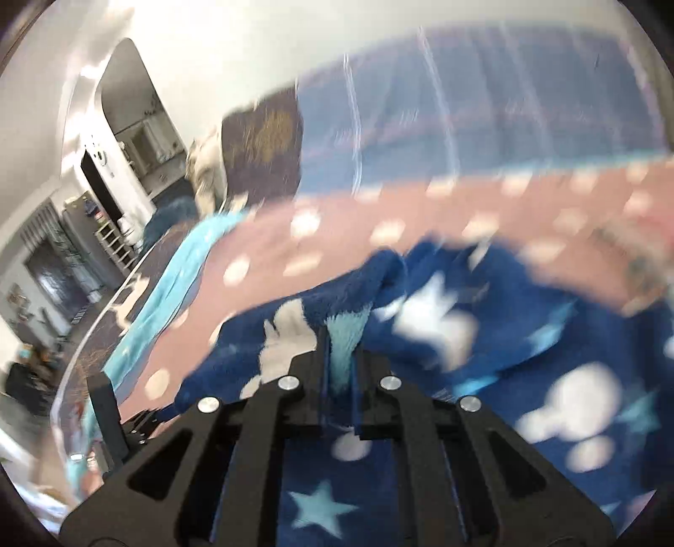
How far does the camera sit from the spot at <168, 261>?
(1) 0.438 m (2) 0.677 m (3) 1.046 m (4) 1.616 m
(2)
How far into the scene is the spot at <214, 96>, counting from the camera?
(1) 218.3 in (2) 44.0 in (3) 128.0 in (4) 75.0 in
(2)
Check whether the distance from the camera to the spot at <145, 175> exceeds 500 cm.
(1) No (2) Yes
(1)
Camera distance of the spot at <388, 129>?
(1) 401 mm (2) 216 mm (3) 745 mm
(3)
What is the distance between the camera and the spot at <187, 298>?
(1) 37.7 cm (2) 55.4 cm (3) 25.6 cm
(2)
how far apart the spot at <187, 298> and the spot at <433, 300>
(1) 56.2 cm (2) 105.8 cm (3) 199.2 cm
(1)
